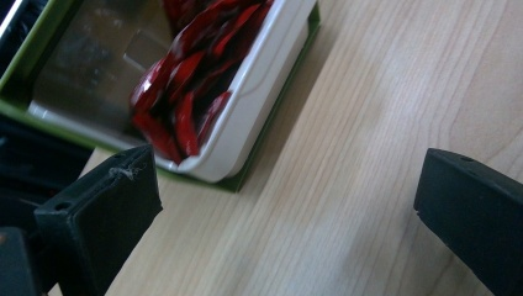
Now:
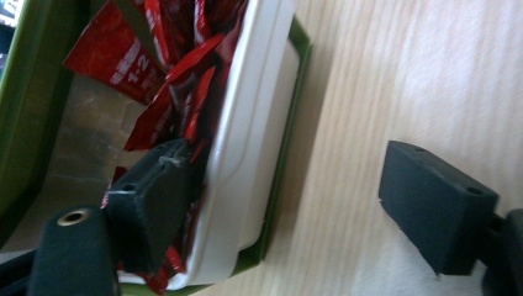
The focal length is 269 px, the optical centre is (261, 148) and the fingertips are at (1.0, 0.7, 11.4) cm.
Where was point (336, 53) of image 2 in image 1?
[340, 35]
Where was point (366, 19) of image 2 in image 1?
[371, 14]
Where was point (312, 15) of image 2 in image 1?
[326, 3]
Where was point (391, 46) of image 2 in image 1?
[385, 37]
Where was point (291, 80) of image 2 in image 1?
[299, 48]
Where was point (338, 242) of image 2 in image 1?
[311, 175]
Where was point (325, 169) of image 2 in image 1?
[311, 121]
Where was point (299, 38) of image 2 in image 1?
[313, 17]
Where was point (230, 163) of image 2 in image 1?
[252, 82]
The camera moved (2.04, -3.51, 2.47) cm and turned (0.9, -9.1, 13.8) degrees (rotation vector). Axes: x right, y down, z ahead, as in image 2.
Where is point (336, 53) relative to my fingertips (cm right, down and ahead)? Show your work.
In image 1: (340, 35)
Lens distortion: small
Corrected for the turn = (340, 35) rotated by (-0.9, 9.1, -13.8) degrees = (357, 13)
Disparity in y = 13 − 53 = -40 px
Pixels from centre = 13 − 148 = -135 px
Depth = (focal length × move down − pixels from centre × move ahead) / disparity = (269 × (-3.51) − (-135) × 2.47) / (-40) = (-944.19 − (-333.45)) / (-40) = -610.74 / (-40) = 15.3 cm
Right of the camera = (x − centre x) × depth / focal length = (336 − 261) × 15.3 / 269 = 4.3 cm
Down from the camera = (y − centre y) × depth / focal length = (53 − 148) × 15.3 / 269 = -5.4 cm
Offset = (right, down, depth) − fingertips = (4.3, -5.4, 15.3) − (1.0, 0.7, 11.4) = (3.3, -6.1, 3.9) cm
Is that point where the fingertips would close? no
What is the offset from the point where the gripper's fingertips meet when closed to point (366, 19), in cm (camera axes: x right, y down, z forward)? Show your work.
In image 1: (371, 14)
Lens distortion: small
Corrected for the turn = (371, 14) rotated by (-0.9, 9.1, -13.8) degrees = (385, -19)
Disparity in y = -19 − 19 = -38 px
Pixels from centre = -19 − 148 = -167 px
Depth = (focal length × move down − pixels from centre × move ahead) / disparity = (269 × (-3.51) − (-167) × 2.47) / (-38) = (-944.19 − (-412.49)) / (-38) = -531.7 / (-38) = 14.0 cm
Right of the camera = (x − centre x) × depth / focal length = (366 − 261) × 14.0 / 269 = 5.5 cm
Down from the camera = (y − centre y) × depth / focal length = (19 − 148) × 14.0 / 269 = -6.7 cm
Offset = (right, down, depth) − fingertips = (5.5, -6.7, 14.0) − (1.0, 0.7, 11.4) = (4.5, -7.4, 2.6) cm
Is that point where the fingertips would close? no
